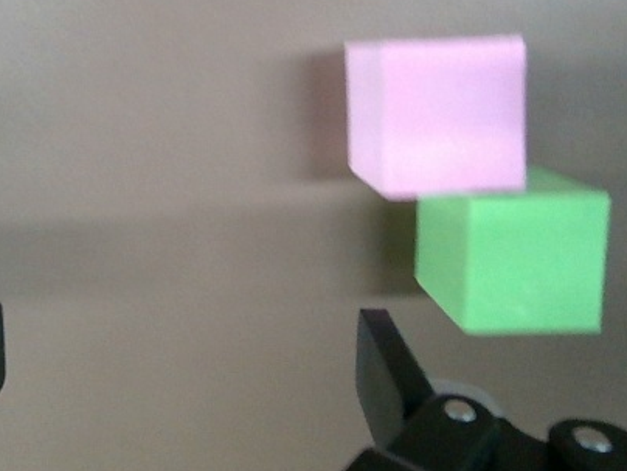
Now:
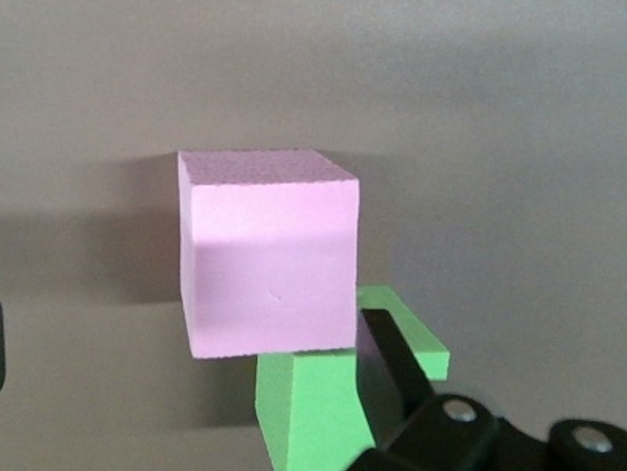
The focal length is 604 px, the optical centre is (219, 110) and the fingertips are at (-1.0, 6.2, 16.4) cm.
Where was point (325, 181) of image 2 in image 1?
[494, 42]
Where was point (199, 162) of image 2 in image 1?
[368, 44]
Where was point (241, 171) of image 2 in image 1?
[413, 44]
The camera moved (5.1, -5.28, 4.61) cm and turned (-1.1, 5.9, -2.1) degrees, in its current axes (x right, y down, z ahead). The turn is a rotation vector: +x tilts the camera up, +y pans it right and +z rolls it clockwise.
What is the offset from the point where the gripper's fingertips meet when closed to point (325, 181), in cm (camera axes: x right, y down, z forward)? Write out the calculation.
In image 1: (494, 42)
Lens distortion: small
Without the rotation = (494, 42) rotated by (1.1, -5.9, 2.1) degrees = (425, 42)
Shift in y = 42 - 181 = -139 px
Pixels from centre = 42 - 110 = -68 px
Depth = (focal length × move down - pixels from centre × move ahead) / shift = (604 × (-5.28) - (-68) × 4.61) / (-139) = (-3189.12 - (-313.48)) / (-139) = -2875.64 / (-139) = 20.7 cm
Right of the camera = (x - centre x) × depth / focal length = (325 - 219) × 20.7 / 604 = 3.6 cm
Down from the camera = (y - centre y) × depth / focal length = (181 - 110) × 20.7 / 604 = 2.4 cm
Offset = (right, down, depth) - fingertips = (3.6, 2.4, 20.7) - (-1.0, 6.2, 16.4) = (4.6, -3.8, 4.3) cm
Between the fingers? no
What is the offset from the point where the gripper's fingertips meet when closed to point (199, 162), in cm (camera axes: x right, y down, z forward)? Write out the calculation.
In image 1: (368, 44)
Lens distortion: small
Without the rotation = (368, 44) rotated by (1.1, -5.9, 2.1) degrees = (306, 38)
Shift in y = 38 - 162 = -124 px
Pixels from centre = 38 - 110 = -72 px
Depth = (focal length × move down - pixels from centre × move ahead) / shift = (604 × (-5.28) - (-72) × 4.61) / (-124) = (-3189.12 - (-331.92)) / (-124) = -2857.2 / (-124) = 23.0 cm
Right of the camera = (x - centre x) × depth / focal length = (199 - 219) × 23.0 / 604 = -0.8 cm
Down from the camera = (y - centre y) × depth / focal length = (162 - 110) × 23.0 / 604 = 2.0 cm
Offset = (right, down, depth) - fingertips = (-0.8, 2.0, 23.0) - (-1.0, 6.2, 16.4) = (0.2, -4.2, 6.6) cm
Between the fingers? no
